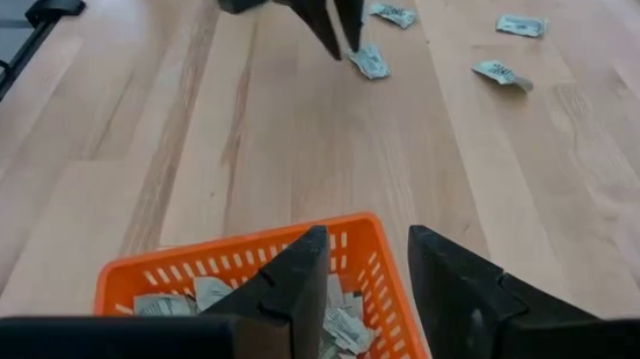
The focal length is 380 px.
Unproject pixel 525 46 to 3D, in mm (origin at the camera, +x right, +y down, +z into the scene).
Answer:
(223, -144, 398)

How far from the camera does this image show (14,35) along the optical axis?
16.26 inches

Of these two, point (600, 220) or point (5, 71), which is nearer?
point (600, 220)

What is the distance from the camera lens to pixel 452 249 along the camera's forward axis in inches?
3.42

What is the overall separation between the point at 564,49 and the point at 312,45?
0.895 feet

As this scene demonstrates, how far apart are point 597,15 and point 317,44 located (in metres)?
0.339

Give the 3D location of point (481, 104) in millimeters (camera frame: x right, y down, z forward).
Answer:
(152, -70, 346)

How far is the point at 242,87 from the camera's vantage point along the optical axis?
36.3 cm

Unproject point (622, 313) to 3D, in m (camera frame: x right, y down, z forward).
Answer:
(0.194, 0.086, 0.234)

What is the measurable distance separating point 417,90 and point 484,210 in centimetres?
13.7

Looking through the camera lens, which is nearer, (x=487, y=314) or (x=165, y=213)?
(x=487, y=314)

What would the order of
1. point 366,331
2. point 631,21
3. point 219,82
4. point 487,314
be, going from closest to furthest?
point 487,314
point 366,331
point 219,82
point 631,21

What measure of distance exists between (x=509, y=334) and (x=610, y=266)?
0.865 ft

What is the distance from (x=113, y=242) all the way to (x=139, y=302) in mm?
80

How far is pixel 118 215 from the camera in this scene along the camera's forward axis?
28.2 cm

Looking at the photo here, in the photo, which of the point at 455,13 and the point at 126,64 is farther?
the point at 455,13

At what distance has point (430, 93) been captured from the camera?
0.356 meters

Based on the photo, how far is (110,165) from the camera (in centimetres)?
31.0

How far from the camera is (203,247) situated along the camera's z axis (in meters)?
0.206

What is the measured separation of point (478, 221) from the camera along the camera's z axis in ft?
0.903

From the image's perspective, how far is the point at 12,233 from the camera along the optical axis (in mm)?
275

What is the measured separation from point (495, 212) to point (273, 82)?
0.232 meters

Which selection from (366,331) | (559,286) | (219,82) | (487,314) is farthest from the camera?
(219,82)
